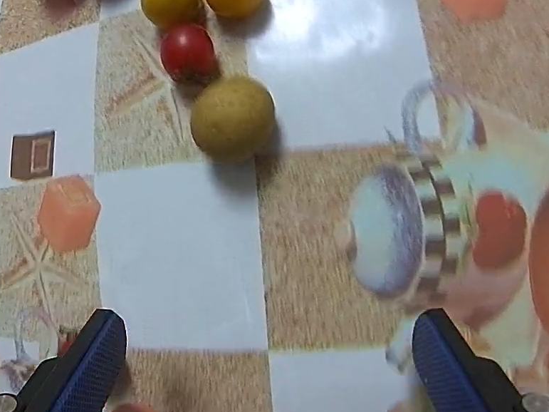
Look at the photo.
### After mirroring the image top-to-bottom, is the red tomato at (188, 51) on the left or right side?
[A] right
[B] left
[B] left

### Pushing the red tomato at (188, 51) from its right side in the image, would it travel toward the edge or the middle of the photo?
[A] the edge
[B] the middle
[A] the edge

